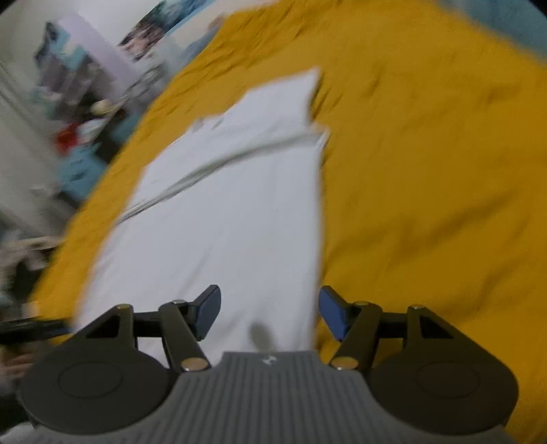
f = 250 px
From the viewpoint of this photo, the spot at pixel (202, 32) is 1.561m away.
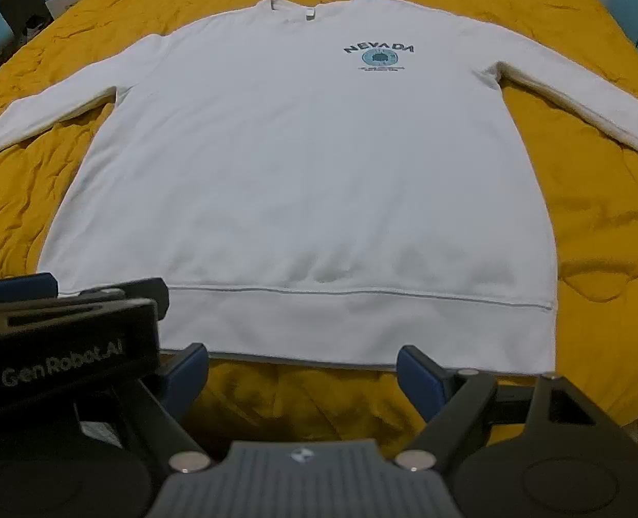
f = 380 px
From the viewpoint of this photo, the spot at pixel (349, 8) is 0.542m away.
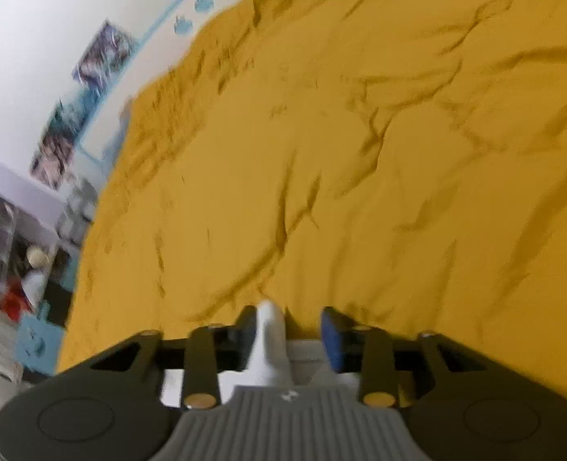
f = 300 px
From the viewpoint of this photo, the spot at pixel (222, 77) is 0.809m away.
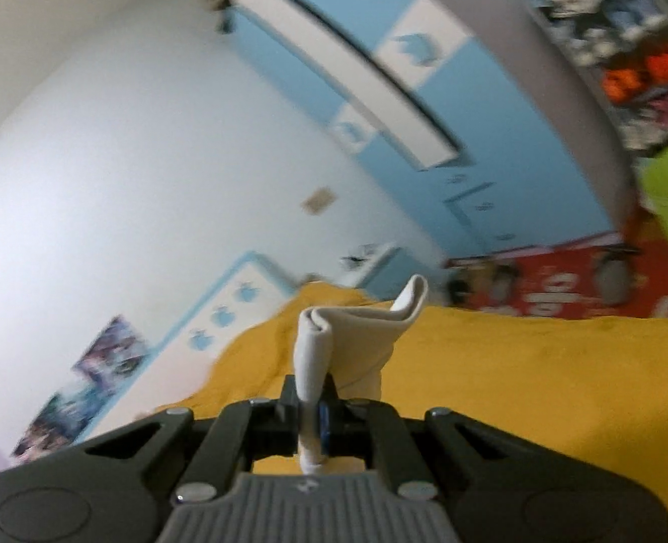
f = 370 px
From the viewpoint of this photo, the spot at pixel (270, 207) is 1.986m away.
